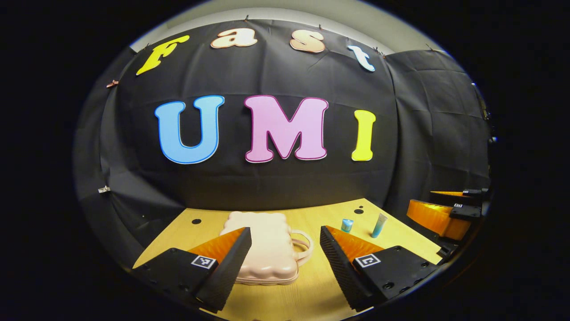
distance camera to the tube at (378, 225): 40.5 cm
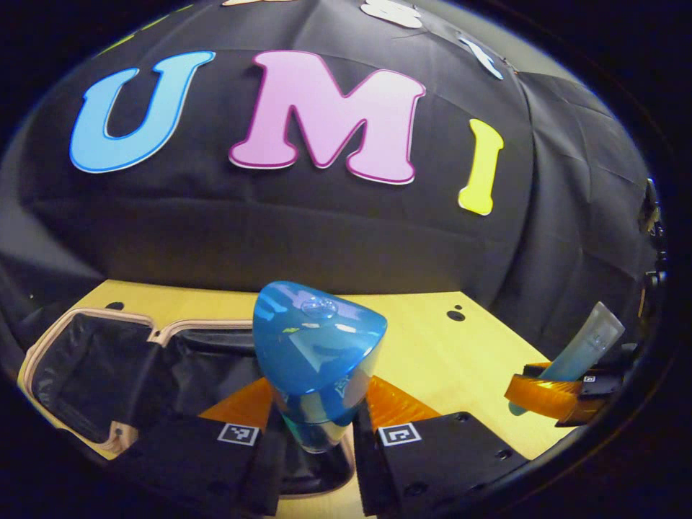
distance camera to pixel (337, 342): 6.7 cm
